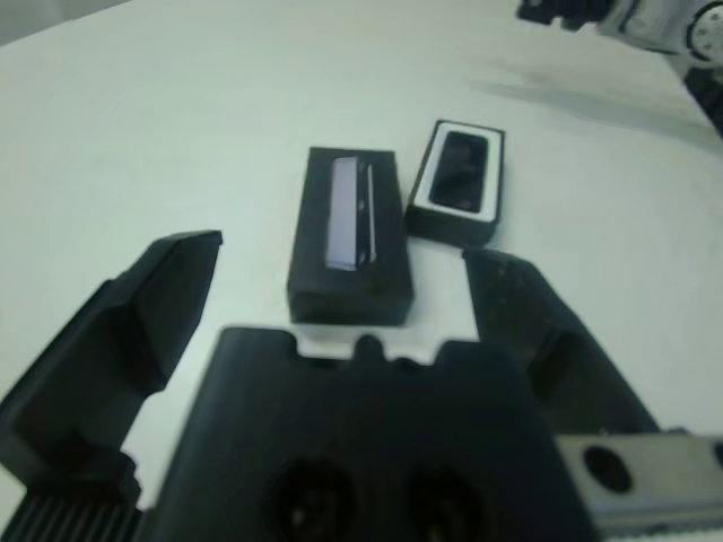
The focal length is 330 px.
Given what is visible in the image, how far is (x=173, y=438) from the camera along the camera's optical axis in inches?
4.79

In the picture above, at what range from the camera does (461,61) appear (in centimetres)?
37.2

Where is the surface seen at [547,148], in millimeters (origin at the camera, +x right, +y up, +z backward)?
(165, 99, -266)

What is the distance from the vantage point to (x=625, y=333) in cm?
16.2

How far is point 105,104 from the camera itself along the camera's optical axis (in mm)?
283

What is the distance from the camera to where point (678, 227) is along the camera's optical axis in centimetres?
21.5

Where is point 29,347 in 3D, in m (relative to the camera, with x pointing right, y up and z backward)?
(-0.134, -0.032, -0.141)

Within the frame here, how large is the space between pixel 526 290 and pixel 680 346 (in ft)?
0.480

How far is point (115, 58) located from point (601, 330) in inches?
18.90

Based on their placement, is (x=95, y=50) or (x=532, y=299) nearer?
(x=532, y=299)

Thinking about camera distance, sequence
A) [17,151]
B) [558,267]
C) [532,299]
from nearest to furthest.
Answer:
1. [532,299]
2. [558,267]
3. [17,151]

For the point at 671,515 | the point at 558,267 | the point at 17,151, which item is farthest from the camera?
the point at 17,151

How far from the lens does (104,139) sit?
0.820 feet

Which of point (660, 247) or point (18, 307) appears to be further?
point (660, 247)

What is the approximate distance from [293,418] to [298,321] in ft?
0.366

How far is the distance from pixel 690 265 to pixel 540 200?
3.63 inches

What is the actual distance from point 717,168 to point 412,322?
317 mm

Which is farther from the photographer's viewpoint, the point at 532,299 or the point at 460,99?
the point at 460,99

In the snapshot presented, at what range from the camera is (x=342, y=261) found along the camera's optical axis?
15.3cm

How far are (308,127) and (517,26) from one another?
1.322ft

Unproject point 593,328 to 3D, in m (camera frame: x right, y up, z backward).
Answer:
(0.124, -0.028, -0.163)

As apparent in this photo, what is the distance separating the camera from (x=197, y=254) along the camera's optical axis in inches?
3.89

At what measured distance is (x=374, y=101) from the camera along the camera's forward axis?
0.304 metres
